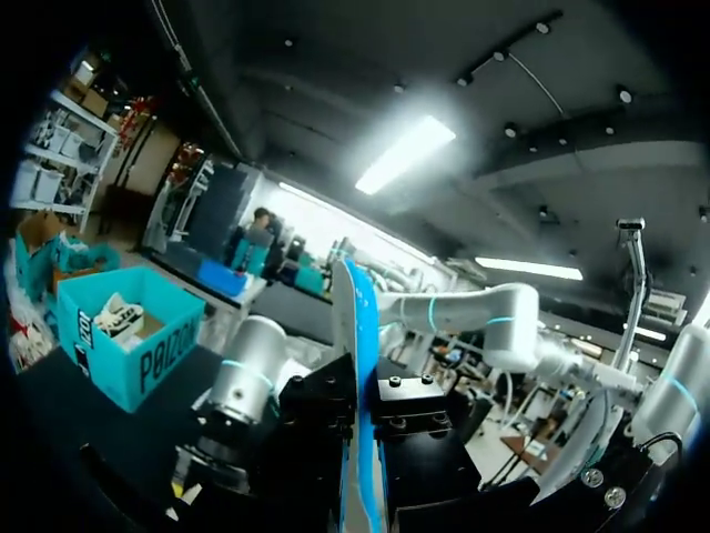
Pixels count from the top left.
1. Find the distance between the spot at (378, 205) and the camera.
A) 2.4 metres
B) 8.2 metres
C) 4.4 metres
C
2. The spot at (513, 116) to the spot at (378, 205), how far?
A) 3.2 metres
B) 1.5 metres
A
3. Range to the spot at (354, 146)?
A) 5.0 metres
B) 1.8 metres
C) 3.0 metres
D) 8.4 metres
C
